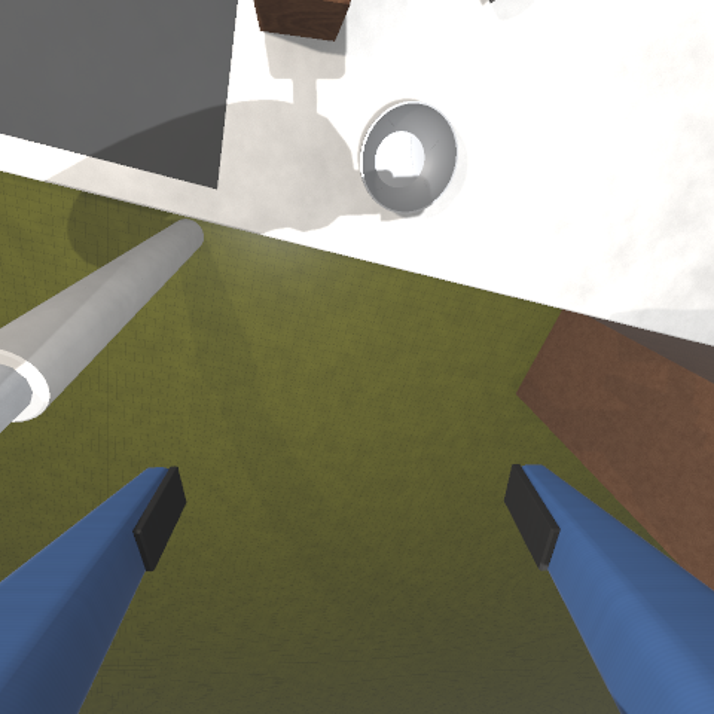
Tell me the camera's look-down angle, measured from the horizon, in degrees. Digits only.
60
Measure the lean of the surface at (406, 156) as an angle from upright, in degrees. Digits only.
90
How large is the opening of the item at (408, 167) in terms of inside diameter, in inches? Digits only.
3
